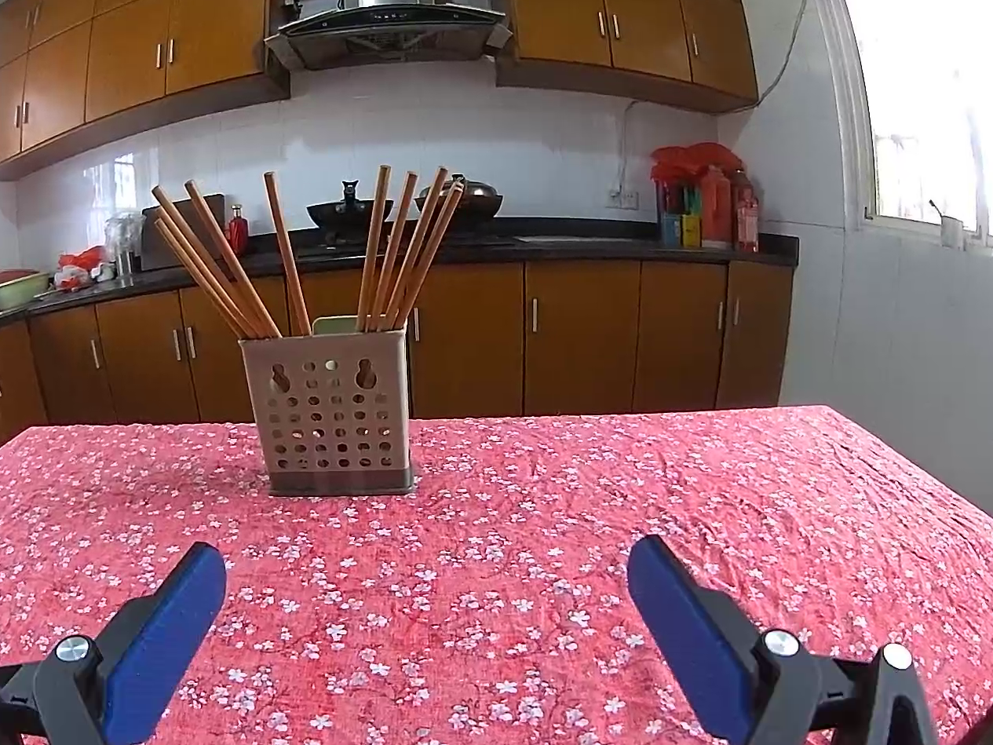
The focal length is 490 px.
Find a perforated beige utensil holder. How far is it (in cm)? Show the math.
Location: (330, 395)
Endpoints: (256, 420), (408, 411)
Apparent size = sqrt((408 - 256)^2 + (420 - 411)^2) = 152 px
Actual size: about 12.9 cm
Depth = focal length * actual size / apparent size = 490 * 12.9 / 152 = 41.6 cm
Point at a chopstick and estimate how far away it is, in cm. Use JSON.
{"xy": [256, 313], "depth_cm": 34.6}
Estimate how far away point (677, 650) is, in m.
0.080
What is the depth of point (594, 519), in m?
0.364
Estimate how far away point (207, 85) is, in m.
1.377
